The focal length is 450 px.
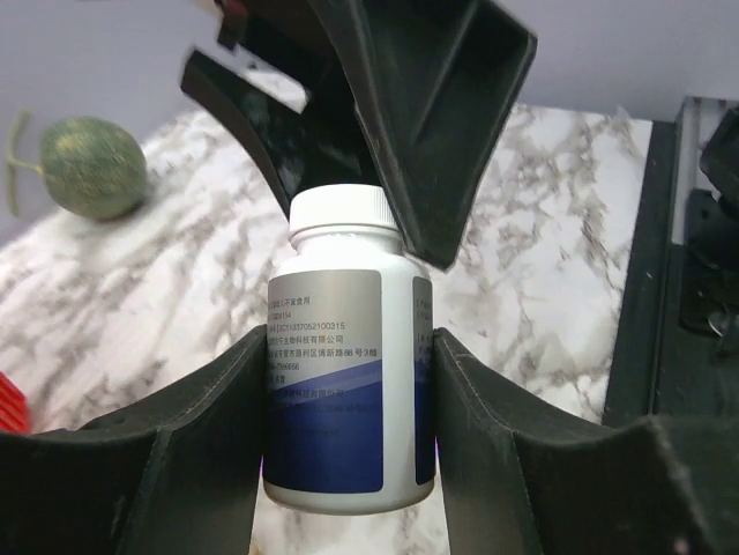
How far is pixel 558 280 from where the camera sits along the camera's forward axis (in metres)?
0.44

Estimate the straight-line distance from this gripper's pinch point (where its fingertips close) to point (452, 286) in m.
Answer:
0.32

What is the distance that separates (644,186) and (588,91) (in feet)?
0.72

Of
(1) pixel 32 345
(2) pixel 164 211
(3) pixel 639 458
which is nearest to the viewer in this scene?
(3) pixel 639 458

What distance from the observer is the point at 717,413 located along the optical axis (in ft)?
1.13

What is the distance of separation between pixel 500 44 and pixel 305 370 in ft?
0.38

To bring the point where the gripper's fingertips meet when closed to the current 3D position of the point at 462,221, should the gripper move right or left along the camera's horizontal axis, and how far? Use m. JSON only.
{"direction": "right", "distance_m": 0.032}

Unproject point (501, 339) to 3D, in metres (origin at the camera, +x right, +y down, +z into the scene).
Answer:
(0.116, 0.051, 0.408)

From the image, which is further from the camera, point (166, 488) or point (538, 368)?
point (538, 368)

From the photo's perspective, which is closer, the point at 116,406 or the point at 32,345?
the point at 116,406

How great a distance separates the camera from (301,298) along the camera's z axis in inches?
4.64

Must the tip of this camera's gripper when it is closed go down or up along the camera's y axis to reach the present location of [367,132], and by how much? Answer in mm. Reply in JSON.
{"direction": "up", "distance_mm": 61}

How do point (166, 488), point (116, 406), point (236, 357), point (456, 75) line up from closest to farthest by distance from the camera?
1. point (166, 488)
2. point (236, 357)
3. point (456, 75)
4. point (116, 406)

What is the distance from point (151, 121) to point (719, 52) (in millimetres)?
815

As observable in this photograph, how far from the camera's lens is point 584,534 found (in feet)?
0.15

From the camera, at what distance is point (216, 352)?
43.1 centimetres

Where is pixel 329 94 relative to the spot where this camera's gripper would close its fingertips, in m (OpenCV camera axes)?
(-0.012, -0.097, 0.039)

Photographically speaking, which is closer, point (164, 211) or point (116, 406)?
point (116, 406)

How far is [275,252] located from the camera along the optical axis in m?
0.51

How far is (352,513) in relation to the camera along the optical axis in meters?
0.11

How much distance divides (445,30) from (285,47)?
0.08m

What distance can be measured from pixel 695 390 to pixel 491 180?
31.1 centimetres

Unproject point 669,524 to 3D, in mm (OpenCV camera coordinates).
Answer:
(22, 18, 34)

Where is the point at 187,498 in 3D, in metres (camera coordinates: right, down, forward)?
(-0.033, 0.038, 0.080)

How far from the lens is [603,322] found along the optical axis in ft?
1.34

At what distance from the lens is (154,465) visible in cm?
6.8

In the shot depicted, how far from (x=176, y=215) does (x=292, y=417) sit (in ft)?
1.75
